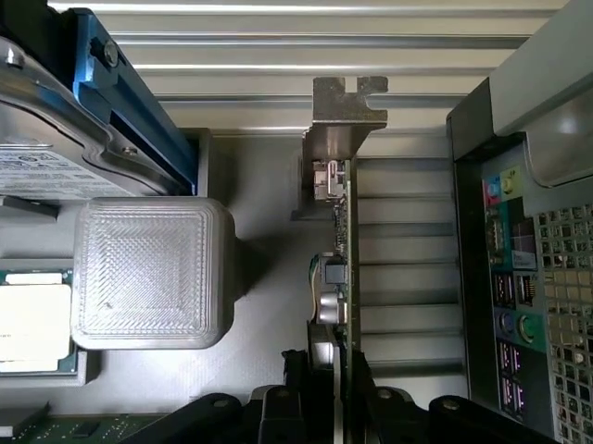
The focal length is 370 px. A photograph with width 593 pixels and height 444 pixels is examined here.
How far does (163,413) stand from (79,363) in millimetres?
51

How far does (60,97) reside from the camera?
0.269ft

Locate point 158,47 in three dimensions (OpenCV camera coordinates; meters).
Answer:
(-0.086, -0.112, 0.226)

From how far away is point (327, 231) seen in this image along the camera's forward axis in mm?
210

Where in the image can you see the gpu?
(343,242)

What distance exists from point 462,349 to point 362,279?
0.220ft

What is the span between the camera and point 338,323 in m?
0.137

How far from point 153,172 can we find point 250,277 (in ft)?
0.278

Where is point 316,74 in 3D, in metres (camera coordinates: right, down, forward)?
(0.013, -0.095, 0.226)

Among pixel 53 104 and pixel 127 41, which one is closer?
pixel 53 104

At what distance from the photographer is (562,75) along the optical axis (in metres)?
0.127

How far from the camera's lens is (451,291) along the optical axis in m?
0.212

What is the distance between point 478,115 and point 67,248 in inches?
9.06

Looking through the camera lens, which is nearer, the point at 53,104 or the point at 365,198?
the point at 53,104

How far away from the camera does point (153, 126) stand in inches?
4.84

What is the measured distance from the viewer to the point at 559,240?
14.8cm

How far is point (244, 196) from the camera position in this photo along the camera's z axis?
21.1cm

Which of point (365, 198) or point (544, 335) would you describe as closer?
point (544, 335)
